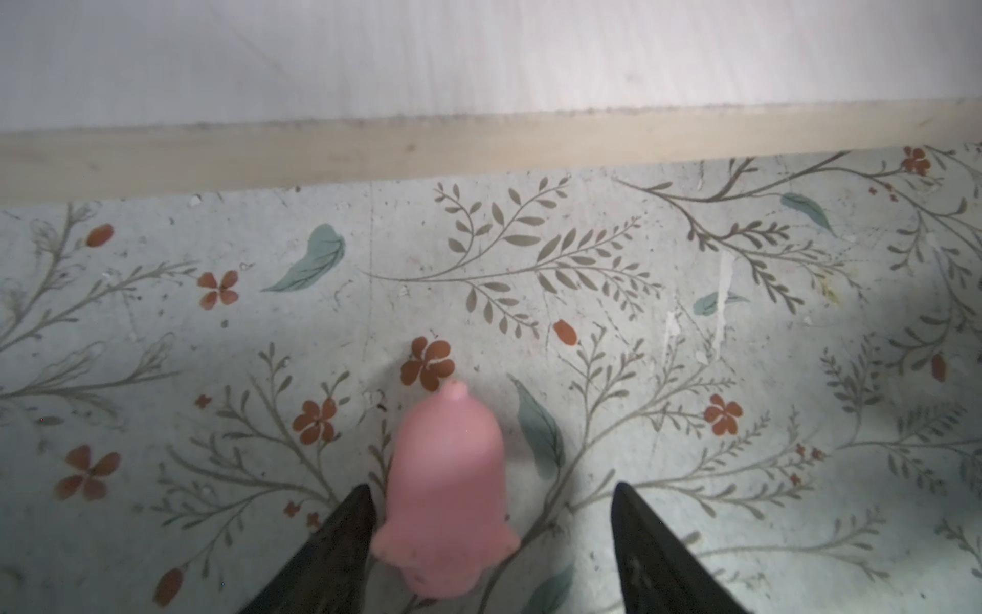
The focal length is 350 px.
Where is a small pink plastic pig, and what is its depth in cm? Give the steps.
Pixel: (445, 533)
Edges: (389, 476), (505, 504)
Size in the image = sqrt((505 - 389)^2 + (504 - 476)^2) = 119 px
Real size ≈ 2.9 cm
Distance from the camera = focal length * real size / size in the image = 350 * 2.9 / 119 = 8.5 cm
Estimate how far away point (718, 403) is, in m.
0.123
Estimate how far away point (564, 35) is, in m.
0.065
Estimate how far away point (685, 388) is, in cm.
12.2
